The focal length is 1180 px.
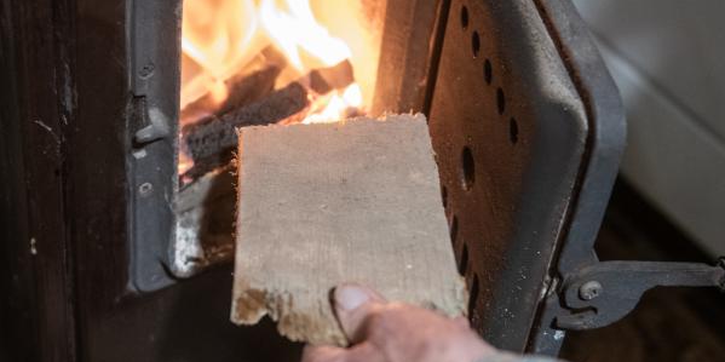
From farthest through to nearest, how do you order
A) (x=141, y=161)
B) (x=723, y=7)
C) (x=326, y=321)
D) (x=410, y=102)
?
(x=723, y=7) → (x=410, y=102) → (x=141, y=161) → (x=326, y=321)

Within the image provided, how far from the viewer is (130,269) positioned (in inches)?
39.5

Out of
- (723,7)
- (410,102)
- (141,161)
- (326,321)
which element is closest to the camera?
(326,321)

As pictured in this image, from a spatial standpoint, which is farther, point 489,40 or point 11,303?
point 11,303

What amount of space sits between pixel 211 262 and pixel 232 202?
0.07m

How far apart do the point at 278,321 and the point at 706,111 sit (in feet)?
3.62

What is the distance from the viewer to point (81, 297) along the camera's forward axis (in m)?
1.00

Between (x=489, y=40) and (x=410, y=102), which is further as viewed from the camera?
(x=410, y=102)

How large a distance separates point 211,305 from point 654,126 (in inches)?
37.5

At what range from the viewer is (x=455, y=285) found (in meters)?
0.80

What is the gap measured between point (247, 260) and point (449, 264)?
14 centimetres

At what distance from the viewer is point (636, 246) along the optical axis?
6.52ft

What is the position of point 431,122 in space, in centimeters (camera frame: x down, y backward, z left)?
(-5, -104, -6)

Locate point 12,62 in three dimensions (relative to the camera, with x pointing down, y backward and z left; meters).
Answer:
(-0.09, -0.84, 0.25)

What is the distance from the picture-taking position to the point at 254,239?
810mm

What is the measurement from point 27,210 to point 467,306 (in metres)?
0.36

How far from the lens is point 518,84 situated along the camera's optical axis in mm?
796

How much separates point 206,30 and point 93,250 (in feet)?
0.88

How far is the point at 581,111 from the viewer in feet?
2.48

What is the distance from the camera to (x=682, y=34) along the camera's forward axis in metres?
1.72

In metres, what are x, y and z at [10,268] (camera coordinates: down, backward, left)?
(0.08, -1.04, 0.32)

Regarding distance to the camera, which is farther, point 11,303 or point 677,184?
point 677,184

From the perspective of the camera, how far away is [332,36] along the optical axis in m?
1.19
